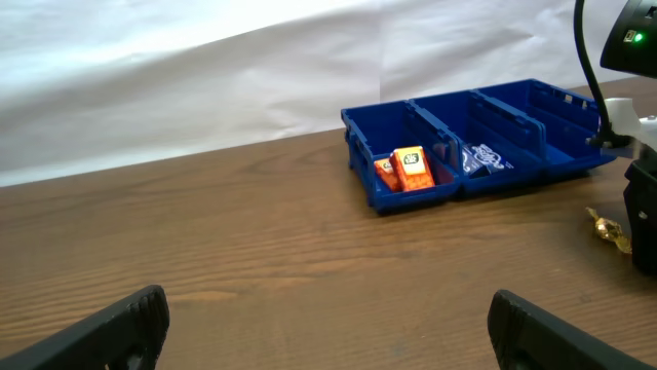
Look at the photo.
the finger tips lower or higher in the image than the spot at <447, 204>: Lower
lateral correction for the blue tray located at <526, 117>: Right
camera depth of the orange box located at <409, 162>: 39.5 centimetres
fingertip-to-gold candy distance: 35.9 centimetres
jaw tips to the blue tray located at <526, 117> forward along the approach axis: 32.5 centimetres
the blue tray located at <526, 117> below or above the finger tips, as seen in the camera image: Above
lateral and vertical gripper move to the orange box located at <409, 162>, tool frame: Right: 8.4 centimetres, then down: 7.8 centimetres
